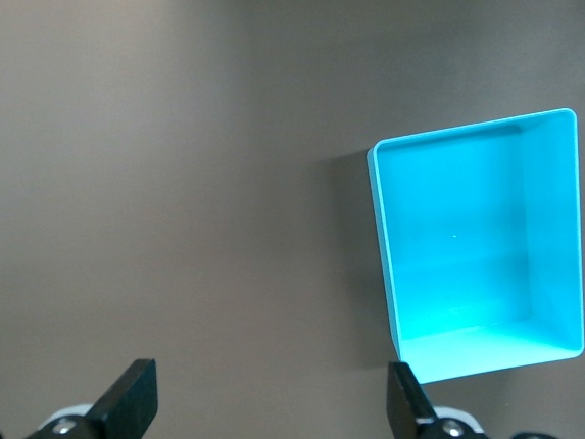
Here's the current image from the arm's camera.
Give the depth of the point at (330, 314) relative to the camera. Give it in cm. approx. 59.1 cm
How far does the camera sit from the point at (137, 1)? Give it in cm. approx. 52.4 cm
Checking: how far is the point at (234, 172) from the point at (26, 314)? Give it in cm. approx. 38.0 cm
I want to know how far the point at (330, 314) is from the point at (338, 113). Give it in cm. approx. 29.2 cm
So how far away from us is the point at (338, 113) in this picture? Give it in cm. approx. 54.3 cm
Using depth, how far is the point at (202, 356) from the point at (137, 1)? Give it in cm. approx. 50.6 cm
